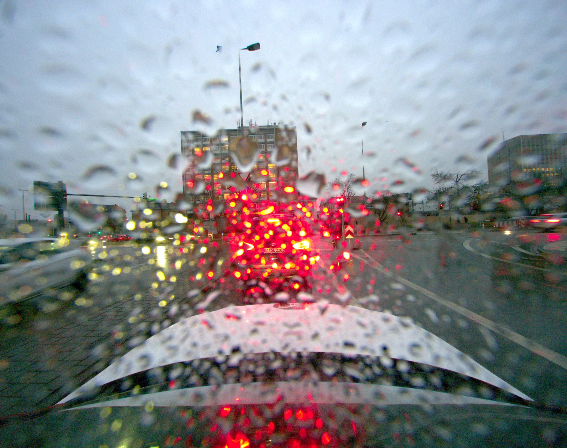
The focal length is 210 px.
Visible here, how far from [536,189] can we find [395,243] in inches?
2229

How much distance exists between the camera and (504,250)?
379 inches

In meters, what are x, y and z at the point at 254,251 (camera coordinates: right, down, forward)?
(-0.74, 0.64, 4.79)

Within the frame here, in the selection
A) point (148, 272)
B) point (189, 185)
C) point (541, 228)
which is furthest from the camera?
point (189, 185)

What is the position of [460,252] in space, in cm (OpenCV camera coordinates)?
(786, 131, 964)

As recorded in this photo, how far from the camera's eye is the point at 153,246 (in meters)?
54.1

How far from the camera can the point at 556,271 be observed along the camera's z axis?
6.03m

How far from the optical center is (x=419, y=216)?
54.0 metres

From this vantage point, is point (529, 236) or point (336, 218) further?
point (529, 236)

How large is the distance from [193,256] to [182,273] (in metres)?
23.6

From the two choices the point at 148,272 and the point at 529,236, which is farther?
the point at 529,236

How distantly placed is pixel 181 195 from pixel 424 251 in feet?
269

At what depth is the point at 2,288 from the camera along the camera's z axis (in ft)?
12.3

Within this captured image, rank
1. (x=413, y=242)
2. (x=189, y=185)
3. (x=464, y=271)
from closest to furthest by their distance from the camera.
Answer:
(x=464, y=271)
(x=413, y=242)
(x=189, y=185)

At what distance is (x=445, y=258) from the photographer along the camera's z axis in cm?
849

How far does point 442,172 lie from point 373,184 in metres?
42.9

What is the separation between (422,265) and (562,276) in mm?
3035

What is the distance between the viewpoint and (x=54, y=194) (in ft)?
58.6

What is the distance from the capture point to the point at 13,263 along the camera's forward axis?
399 cm

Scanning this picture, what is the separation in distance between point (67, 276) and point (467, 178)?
59.7 metres

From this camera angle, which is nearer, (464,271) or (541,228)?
(464,271)

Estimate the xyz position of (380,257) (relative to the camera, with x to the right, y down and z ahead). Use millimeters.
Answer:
(5147, 1909, 11745)

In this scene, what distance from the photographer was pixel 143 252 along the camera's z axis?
2081 inches
